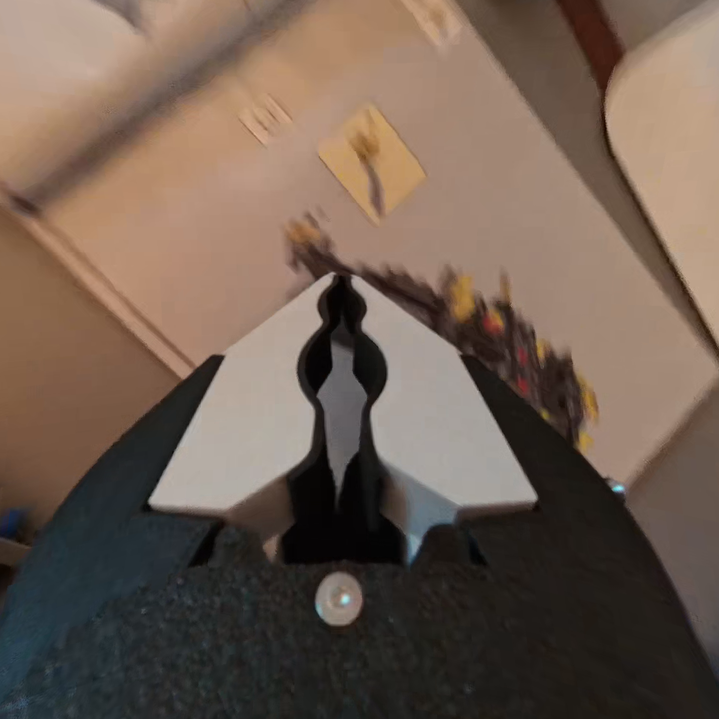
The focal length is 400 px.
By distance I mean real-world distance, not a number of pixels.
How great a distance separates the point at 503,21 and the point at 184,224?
0.170 metres

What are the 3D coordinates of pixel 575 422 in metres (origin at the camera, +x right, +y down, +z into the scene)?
(0.103, 0.028, 0.201)

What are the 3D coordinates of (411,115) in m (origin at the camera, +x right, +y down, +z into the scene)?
(0.022, -0.107, 0.164)

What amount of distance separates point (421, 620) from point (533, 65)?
0.223m

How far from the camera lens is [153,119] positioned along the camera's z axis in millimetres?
140

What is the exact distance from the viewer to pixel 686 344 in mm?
211

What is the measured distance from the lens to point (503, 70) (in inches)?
6.84

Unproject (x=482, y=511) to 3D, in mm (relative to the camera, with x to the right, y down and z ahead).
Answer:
(19, 23, 67)

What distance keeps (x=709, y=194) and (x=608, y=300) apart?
0.080 m

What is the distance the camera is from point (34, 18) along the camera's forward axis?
11.8 cm

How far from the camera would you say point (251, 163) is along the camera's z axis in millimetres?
151

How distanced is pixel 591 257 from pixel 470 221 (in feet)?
0.214

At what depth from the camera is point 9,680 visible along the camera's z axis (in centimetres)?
4.9

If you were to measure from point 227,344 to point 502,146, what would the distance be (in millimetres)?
150

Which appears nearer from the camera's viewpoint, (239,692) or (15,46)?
(239,692)

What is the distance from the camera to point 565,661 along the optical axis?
0.049 meters

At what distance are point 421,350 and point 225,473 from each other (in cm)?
5.2

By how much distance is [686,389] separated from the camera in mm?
214

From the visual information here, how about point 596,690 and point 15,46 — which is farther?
point 15,46

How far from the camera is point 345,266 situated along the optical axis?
0.166m
